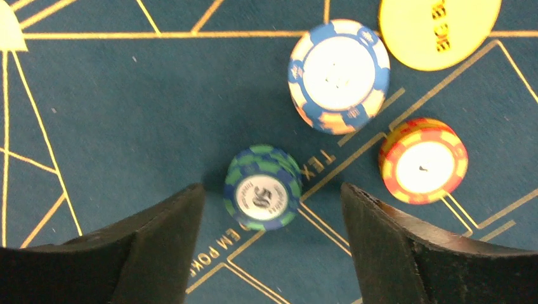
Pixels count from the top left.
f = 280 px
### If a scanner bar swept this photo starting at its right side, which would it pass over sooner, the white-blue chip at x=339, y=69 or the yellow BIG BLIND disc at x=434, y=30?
the yellow BIG BLIND disc

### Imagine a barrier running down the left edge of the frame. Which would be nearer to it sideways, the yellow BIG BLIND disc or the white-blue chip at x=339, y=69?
the white-blue chip

